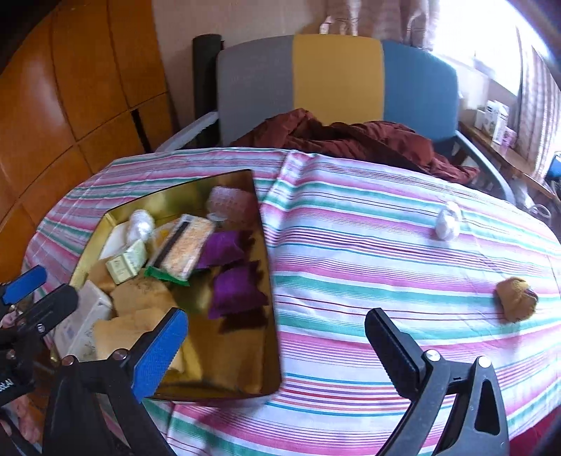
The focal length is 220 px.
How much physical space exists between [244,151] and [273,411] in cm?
48.0

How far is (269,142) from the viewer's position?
52.5 centimetres

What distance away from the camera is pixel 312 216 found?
294mm

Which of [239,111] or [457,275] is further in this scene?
[239,111]

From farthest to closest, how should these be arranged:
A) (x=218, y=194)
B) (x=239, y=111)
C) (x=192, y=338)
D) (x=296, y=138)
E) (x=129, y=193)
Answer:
(x=239, y=111) > (x=296, y=138) > (x=129, y=193) > (x=218, y=194) > (x=192, y=338)

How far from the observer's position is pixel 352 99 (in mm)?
694

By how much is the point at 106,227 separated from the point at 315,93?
2.862 feet

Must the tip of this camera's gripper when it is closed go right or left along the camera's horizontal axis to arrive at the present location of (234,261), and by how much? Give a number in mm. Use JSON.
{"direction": "left", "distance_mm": 44}

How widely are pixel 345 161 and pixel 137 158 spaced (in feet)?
2.13

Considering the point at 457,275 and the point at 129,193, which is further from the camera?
the point at 129,193

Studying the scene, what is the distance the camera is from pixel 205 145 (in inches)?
39.78

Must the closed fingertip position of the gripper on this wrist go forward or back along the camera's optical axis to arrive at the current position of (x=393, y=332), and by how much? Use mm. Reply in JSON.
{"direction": "back", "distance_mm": 51}

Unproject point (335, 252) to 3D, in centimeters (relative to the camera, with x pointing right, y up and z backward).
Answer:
(7.1, -0.9, -24.9)

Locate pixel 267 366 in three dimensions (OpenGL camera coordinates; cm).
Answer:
(-0.7, -10.9, -17.2)

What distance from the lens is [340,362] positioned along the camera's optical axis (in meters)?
0.17

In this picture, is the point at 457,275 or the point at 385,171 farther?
the point at 385,171

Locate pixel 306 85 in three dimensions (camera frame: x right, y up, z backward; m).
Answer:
(0.130, 0.665, -0.711)

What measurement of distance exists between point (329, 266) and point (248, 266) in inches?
3.62

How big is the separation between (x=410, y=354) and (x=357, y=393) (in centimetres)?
12.0

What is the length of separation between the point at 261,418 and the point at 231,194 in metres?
0.26

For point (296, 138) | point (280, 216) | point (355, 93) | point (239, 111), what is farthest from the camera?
point (239, 111)

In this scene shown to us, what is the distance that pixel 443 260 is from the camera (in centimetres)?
22.8

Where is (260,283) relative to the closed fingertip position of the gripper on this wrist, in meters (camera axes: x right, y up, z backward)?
(-0.015, 0.002, -0.068)

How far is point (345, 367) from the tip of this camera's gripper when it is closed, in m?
0.10

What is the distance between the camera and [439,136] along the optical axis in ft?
2.12

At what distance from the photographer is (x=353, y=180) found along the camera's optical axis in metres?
0.35

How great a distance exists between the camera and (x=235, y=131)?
3.043 ft
